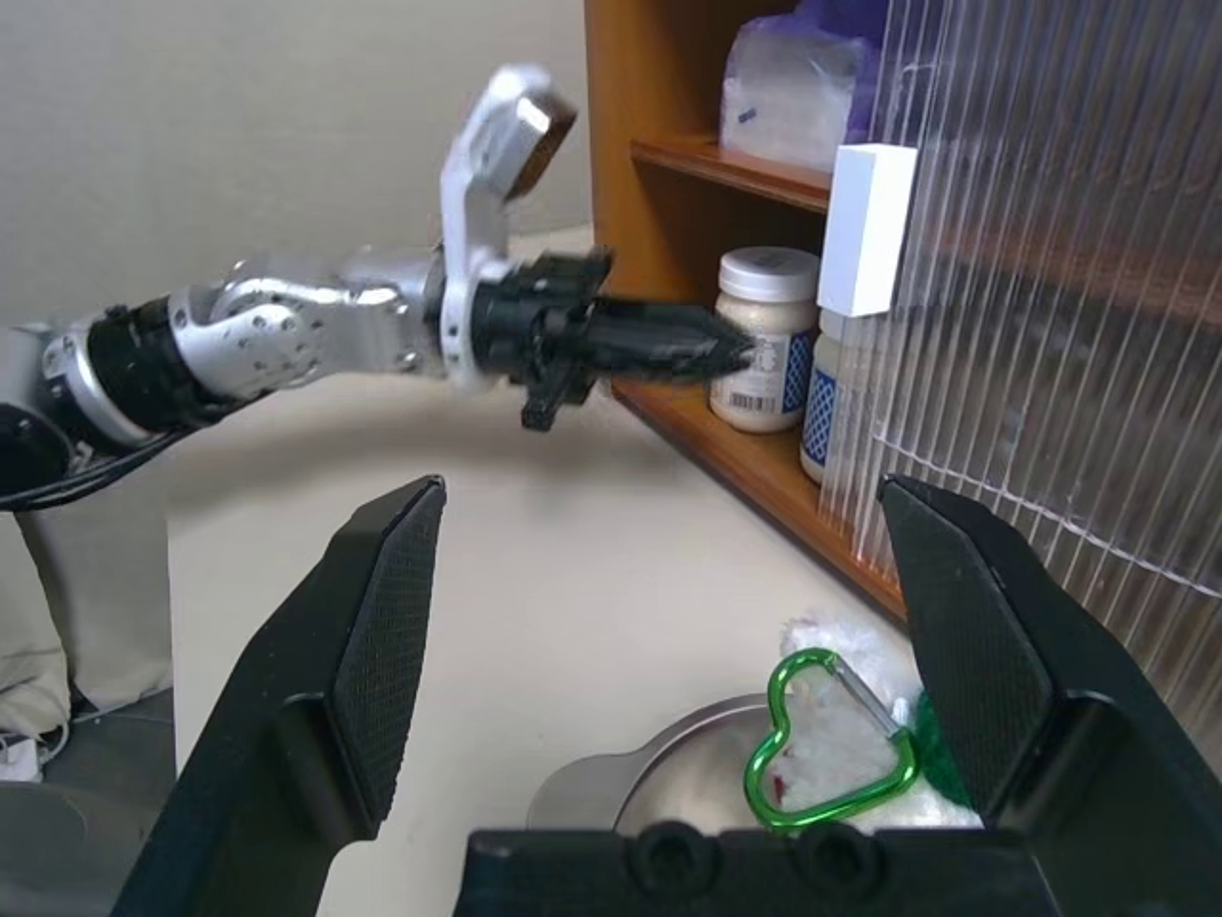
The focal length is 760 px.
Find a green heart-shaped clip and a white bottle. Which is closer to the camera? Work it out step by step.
Green heart-shaped clip: at (898, 782), depth ≈ 17.4 cm
White bottle: at (770, 285), depth ≈ 35.5 cm
Depths: 17.4 < 35.5
Closer: green heart-shaped clip
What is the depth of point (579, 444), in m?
0.456
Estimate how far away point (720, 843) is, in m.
0.062
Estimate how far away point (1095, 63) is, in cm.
20.0
